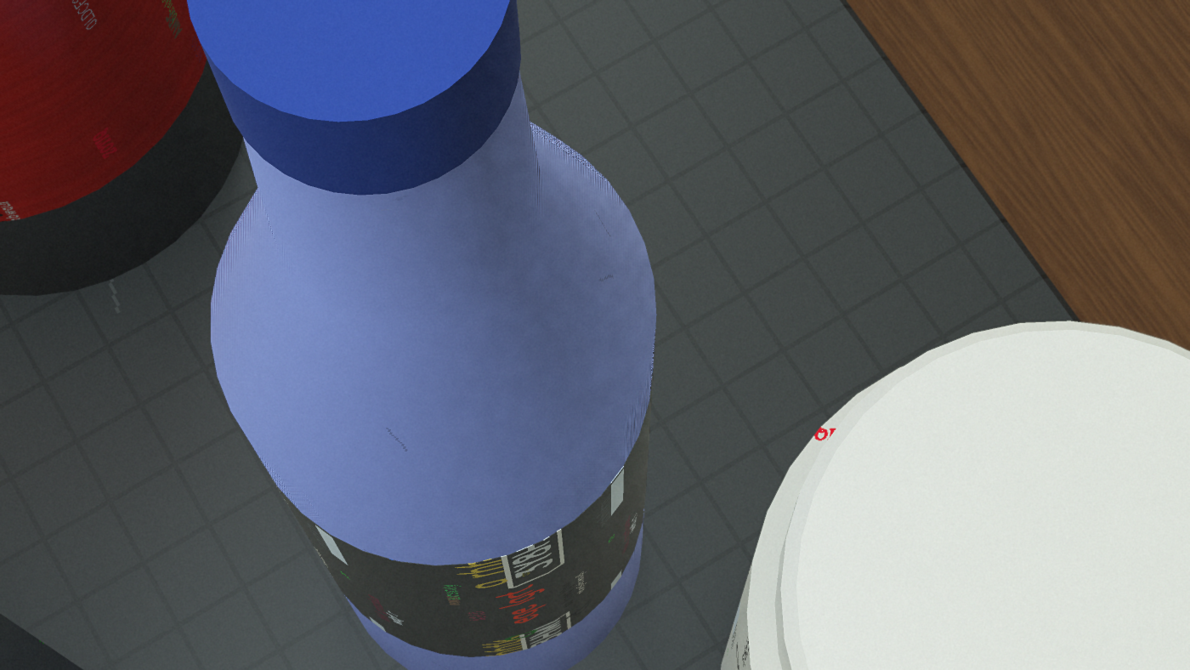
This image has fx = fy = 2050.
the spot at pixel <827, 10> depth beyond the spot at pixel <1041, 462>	154 mm
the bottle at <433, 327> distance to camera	234 mm
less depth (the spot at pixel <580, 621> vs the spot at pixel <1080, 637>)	the spot at pixel <1080, 637>
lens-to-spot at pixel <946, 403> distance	292 mm
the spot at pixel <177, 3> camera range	371 mm
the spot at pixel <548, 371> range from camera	251 mm
